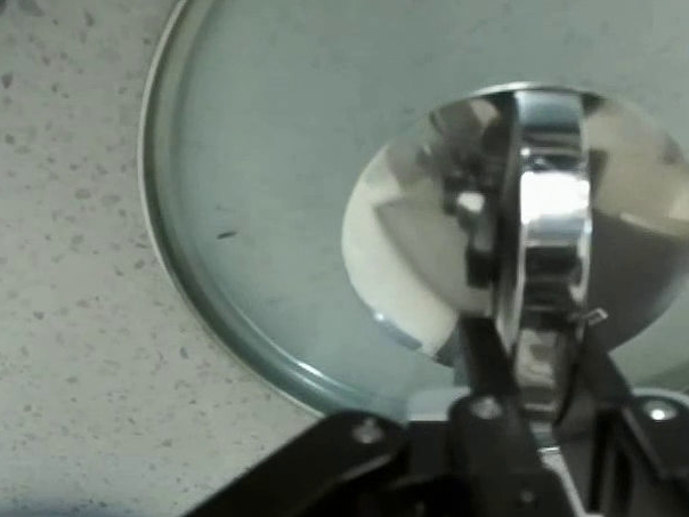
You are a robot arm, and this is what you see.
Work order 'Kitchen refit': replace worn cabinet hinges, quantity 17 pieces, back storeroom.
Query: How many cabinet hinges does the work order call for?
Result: 17 pieces
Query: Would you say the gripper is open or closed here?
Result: Nearly closed
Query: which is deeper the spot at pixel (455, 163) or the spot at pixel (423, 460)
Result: the spot at pixel (455, 163)
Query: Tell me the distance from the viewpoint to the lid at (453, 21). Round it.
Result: 18 centimetres
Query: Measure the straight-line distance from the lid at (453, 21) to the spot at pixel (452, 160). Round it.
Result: 3 centimetres
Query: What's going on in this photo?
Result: A black gripper is at the shiny metal handle of a round glass lid with a metal rim, over a pale speckled surface.
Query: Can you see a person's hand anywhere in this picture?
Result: No, there isn't one.
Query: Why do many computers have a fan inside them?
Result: The fan moves air to carry heat away from parts such as the processor.
